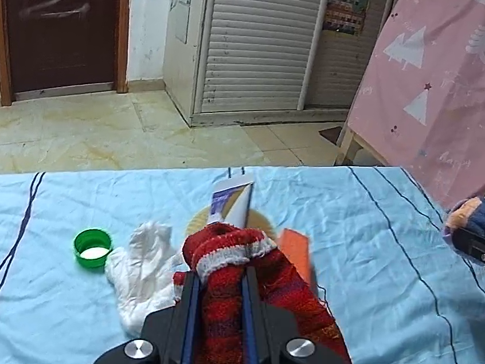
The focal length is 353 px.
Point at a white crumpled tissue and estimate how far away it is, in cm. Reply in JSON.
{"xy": [142, 274], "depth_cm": 23.9}
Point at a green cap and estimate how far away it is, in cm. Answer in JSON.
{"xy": [92, 249], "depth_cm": 27.7}
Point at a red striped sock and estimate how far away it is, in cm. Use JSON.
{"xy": [221, 330], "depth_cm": 10.2}
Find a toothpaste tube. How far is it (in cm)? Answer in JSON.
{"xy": [230, 199], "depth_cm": 25.4}
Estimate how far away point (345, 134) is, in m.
1.784
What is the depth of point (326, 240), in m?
0.324
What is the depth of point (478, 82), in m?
1.100
